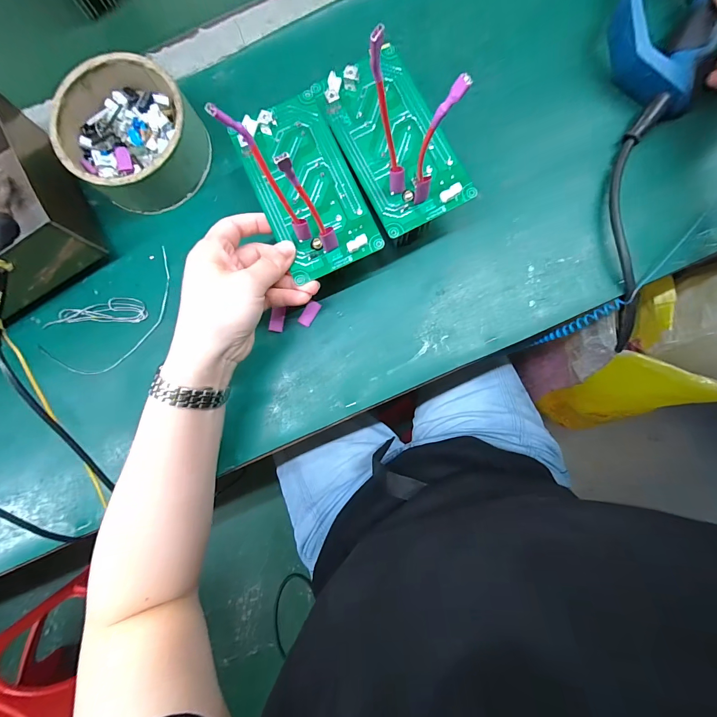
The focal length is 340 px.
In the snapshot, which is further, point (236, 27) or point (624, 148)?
point (236, 27)

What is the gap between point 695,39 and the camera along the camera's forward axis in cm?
29.6

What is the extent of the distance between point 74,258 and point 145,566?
11.72 inches

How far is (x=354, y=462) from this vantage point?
501mm

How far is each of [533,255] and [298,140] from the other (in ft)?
0.779

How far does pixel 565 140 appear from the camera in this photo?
1.105 ft

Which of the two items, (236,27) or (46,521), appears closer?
(46,521)

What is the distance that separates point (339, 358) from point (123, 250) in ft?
0.804

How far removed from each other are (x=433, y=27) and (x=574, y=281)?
0.978 feet

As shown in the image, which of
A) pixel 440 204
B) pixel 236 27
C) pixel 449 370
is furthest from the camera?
pixel 236 27

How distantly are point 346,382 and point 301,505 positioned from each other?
26.7cm

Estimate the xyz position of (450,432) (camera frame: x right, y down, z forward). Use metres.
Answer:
(0.139, 0.111, 0.515)

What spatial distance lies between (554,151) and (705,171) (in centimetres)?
14.0

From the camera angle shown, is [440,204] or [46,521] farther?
[46,521]

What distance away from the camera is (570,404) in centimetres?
67.1

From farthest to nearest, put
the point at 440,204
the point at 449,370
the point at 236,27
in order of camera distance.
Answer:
the point at 236,27, the point at 449,370, the point at 440,204

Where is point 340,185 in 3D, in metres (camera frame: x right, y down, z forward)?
(-0.015, -0.145, 0.284)

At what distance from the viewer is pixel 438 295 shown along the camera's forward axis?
0.324 meters

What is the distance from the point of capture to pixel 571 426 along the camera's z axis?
75.2 cm

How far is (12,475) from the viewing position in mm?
334

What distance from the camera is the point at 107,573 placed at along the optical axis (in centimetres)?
24.3

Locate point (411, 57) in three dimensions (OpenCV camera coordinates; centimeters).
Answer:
(5.4, -30.6, 34.6)

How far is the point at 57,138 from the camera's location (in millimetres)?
305
